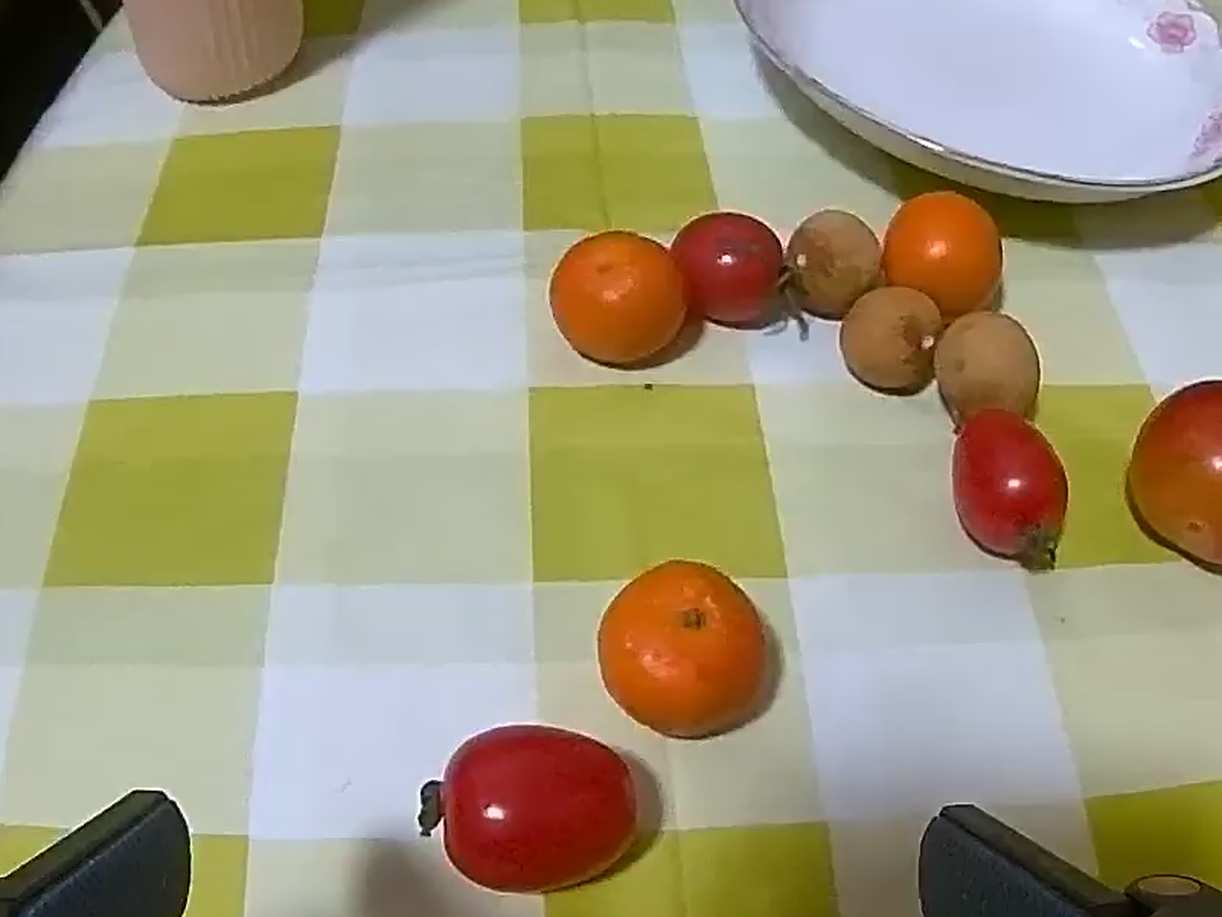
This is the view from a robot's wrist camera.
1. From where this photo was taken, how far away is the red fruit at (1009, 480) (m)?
0.233 meters
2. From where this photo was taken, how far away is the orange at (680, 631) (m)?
0.206 meters
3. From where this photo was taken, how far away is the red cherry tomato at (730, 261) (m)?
0.269 meters
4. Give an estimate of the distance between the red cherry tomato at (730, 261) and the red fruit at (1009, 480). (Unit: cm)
8.6 centimeters
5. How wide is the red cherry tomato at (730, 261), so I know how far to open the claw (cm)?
2.6 centimeters
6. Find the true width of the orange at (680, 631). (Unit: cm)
3.2 centimeters
